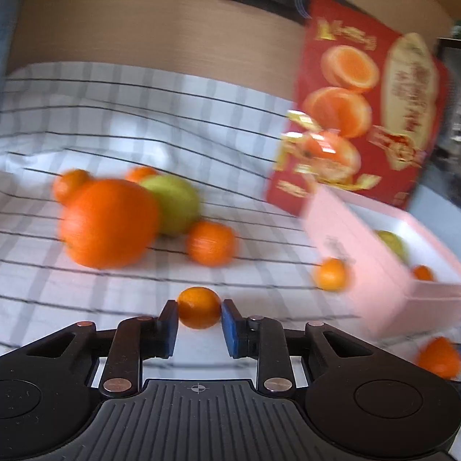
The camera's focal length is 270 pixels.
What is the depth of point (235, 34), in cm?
31.6
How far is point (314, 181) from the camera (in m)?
0.352
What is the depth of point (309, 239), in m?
0.325
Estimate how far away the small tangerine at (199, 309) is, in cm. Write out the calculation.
Physical size ≈ 2.4 cm
Opposite edges: (196, 286), (202, 329)
Apparent size = √((202 - 196)² + (329 - 286)²) = 43 px
Depth = focal length × physical size / apparent size = 270 × 2.4 / 43 = 15.1 cm
